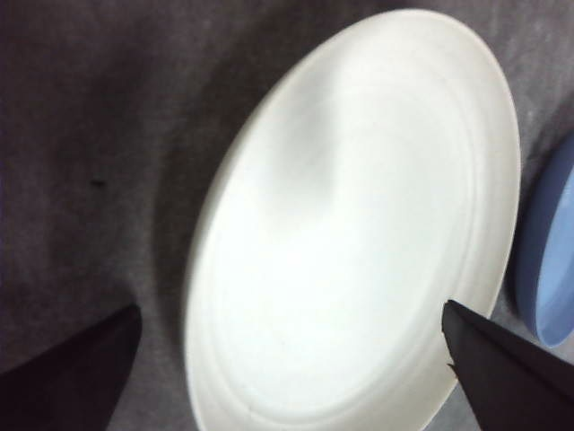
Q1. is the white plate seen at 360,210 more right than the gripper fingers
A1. Yes.

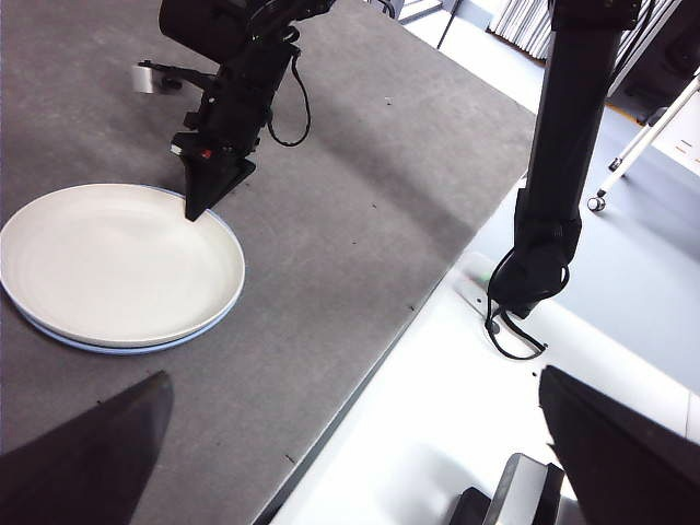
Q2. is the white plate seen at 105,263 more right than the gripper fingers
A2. No.

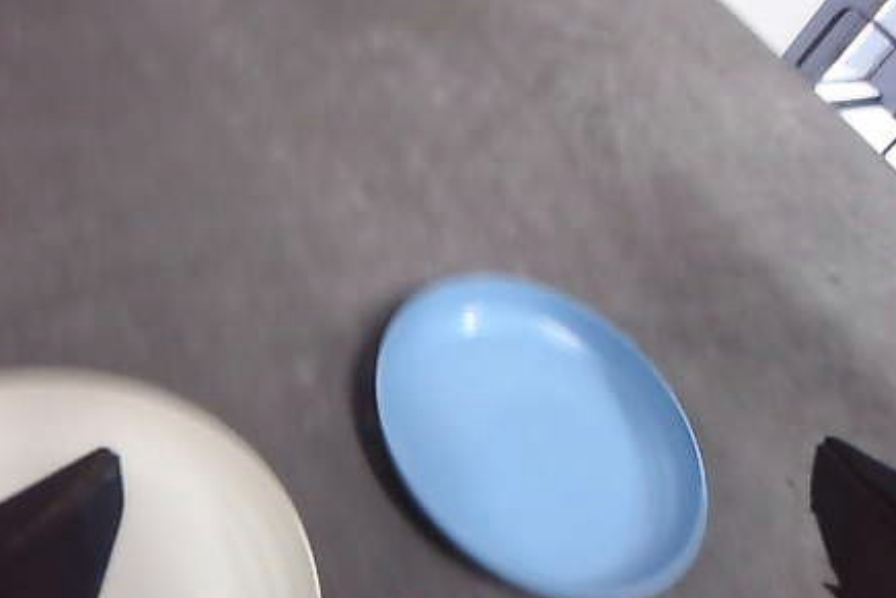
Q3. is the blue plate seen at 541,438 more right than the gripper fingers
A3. Yes.

